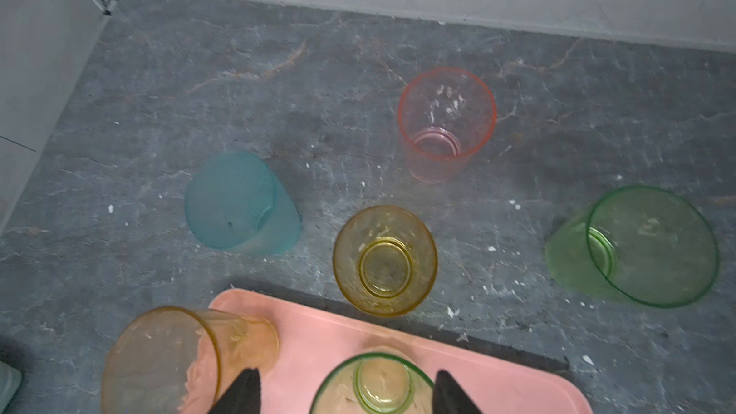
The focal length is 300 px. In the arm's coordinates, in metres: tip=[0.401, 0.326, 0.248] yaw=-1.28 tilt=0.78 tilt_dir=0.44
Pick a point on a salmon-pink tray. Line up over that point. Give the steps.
Salmon-pink tray: pixel (517, 393)
Where the gripper would land: (374, 333)
Gap right in the picture ≈ 0.131 m
Gap up in the picture ≈ -0.048 m
Picture right, in the arm's axes = (cos(yaw), sin(yaw)) = (cos(-1.28), sin(-1.28)) = (0.287, -0.958)
Picture up, in the arm's axes = (-sin(yaw), cos(yaw)) = (0.958, 0.287)
Move = gap right × picture right + gap up × picture up = 0.131 × (0.287, -0.958) + (-0.048) × (0.958, 0.287) = (-0.008, -0.139) m
Goal = tip + move = (0.401, 0.326) + (-0.008, -0.139) = (0.393, 0.187) m
Distance to move = √((-0.008)² + (-0.139)²) = 0.139 m
Lined up before the move (within 0.02 m)? 0.139 ≥ 0.02, so no
